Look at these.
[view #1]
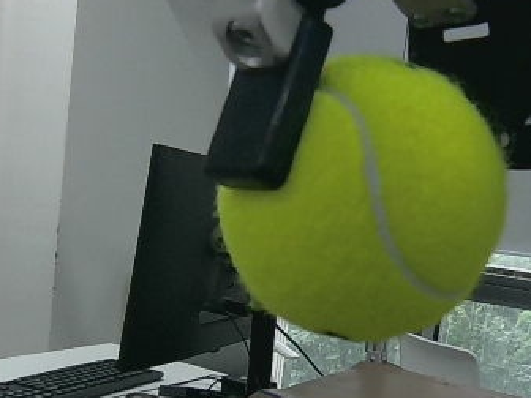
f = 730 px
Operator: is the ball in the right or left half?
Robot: right
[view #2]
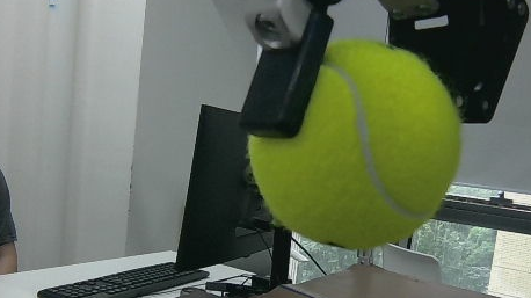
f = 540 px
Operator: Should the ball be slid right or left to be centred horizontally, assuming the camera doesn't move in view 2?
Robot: left
